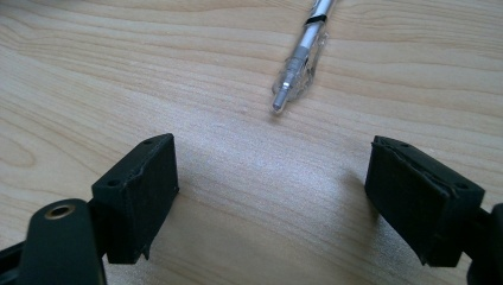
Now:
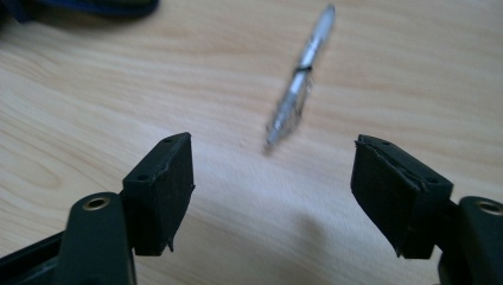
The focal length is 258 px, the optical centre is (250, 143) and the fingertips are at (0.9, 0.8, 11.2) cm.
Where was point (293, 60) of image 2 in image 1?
[304, 12]
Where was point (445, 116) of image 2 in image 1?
[494, 71]
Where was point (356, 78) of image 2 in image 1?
[381, 30]
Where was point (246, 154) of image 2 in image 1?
[248, 122]
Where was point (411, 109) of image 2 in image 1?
[449, 64]
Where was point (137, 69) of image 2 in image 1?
[122, 31]
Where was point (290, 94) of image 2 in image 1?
[300, 51]
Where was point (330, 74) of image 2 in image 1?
[349, 26]
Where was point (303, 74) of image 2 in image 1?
[315, 26]
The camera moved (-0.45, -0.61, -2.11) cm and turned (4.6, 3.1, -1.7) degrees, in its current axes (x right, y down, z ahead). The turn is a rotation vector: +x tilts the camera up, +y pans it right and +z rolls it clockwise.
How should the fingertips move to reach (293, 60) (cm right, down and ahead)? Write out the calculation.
Match in image 1: (304, 12)
Lens distortion: small
With the camera's turn undone = (304, 12) rotated by (-4.6, -3.1, 1.7) degrees = (291, 40)
Disparity in y = 40 - 60 = -20 px
Pixels from centre = 40 - 143 = -103 px
Depth = (focal length · move down - pixels from centre · move ahead) / disparity = (258 · (-0.61) - (-103) · (-2.11)) / (-20) = (-157.38 - 217.33) / (-20) = -374.71 / (-20) = 18.7 cm
Right of the camera = (x - centre x) · depth / focal length = (293 - 250) · 18.7 / 258 = 3.1 cm
Down from the camera = (y - centre y) · depth / focal length = (60 - 143) · 18.7 / 258 = -6.0 cm
From the fingertips = (right, down, depth) - fingertips = (3.1, -6.0, 18.7) - (0.9, 0.8, 11.2) = (2.2, -6.8, 7.5) cm
Between the fingers? no
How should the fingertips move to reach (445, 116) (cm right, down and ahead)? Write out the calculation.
Match in image 1: (494, 71)
Lens distortion: small
With the camera's turn undone = (494, 71) rotated by (-4.6, -3.1, 1.7) degrees = (467, 102)
Disparity in x = 467 - 445 = 22 px
Pixels from centre = 467 - 250 = 217 px
Depth = (focal length · move right - pixels from centre · move ahead) / disparity = (258 · (-0.45) - 217 · (-2.11)) / 22 = (-116.1 - (-457.87)) / 22 = 341.77 / 22 = 15.5 cm
Right of the camera = (x - centre x) · depth / focal length = (445 - 250) · 15.5 / 258 = 11.7 cm
Down from the camera = (y - centre y) · depth / focal length = (116 - 143) · 15.5 / 258 = -1.6 cm
From the fingertips = (right, down, depth) - fingertips = (11.7, -1.6, 15.5) - (0.9, 0.8, 11.2) = (10.8, -2.4, 4.3) cm
Between the fingers? no
